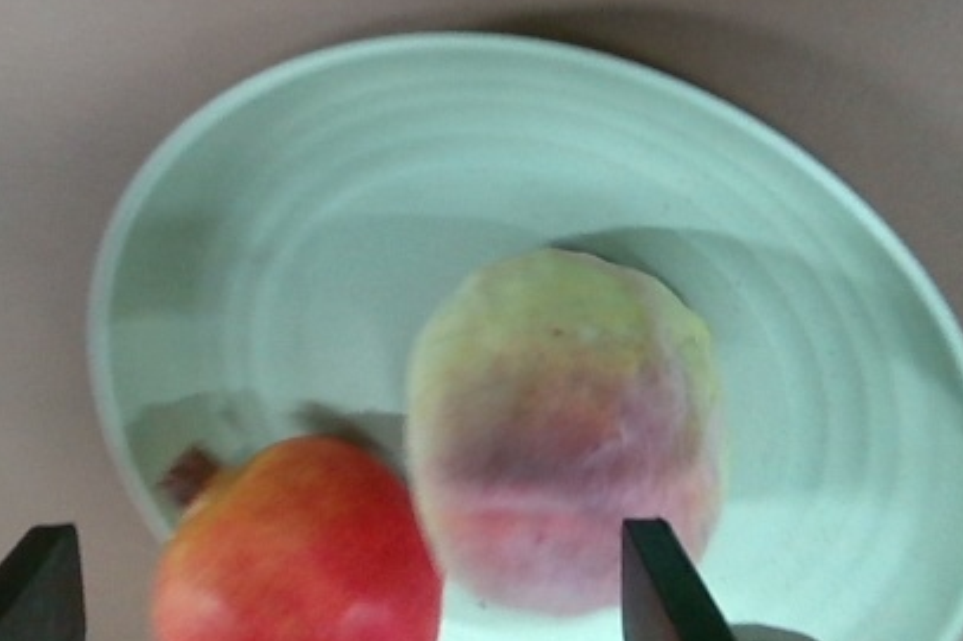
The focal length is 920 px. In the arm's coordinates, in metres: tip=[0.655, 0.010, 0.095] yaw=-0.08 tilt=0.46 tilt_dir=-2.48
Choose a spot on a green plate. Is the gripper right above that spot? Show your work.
Green plate: pixel (289, 237)
Spot straight below the gripper: (438, 384)
Offset right in the image ≈ -0.056 m
Offset up in the image ≈ 0.010 m
Image right, in the arm's axes = (cos(yaw), sin(yaw)) = (cos(-0.08), sin(-0.08)) = (0.997, -0.080)
Image up, in the arm's axes = (-sin(yaw), cos(yaw)) = (0.080, 0.997)
Move = offset right · image right + offset up · image up = -0.056 · (0.997, -0.080) + 0.010 · (0.080, 0.997) = (-0.055, 0.014) m
Target = tip + move = (0.655, 0.010) + (-0.055, 0.014) = (0.600, 0.024) m
Distance to move = √((-0.055)² + 0.014²) = 0.057 m
Lined up (within 0.02 m)? 0.057 ≥ 0.02, so no
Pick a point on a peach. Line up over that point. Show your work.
Peach: pixel (561, 377)
Spot straight below the gripper: (438, 384)
Offset right in the image ≈ 0.027 m
Offset up in the image ≈ 0.008 m
Image right, in the arm's axes = (cos(yaw), sin(yaw)) = (cos(-0.08), sin(-0.08)) = (0.997, -0.080)
Image up, in the arm's axes = (-sin(yaw), cos(yaw)) = (0.080, 0.997)
Move = offset right · image right + offset up · image up = 0.027 · (0.997, -0.080) + 0.008 · (0.080, 0.997) = (0.028, 0.006) m
Target = tip + move = (0.655, 0.010) + (0.028, 0.006) = (0.683, 0.016) m
Distance to move = √(0.028² + 0.006²) = 0.029 m
Lined up before the move (within 0.02 m)? 0.029 ≥ 0.02, so no
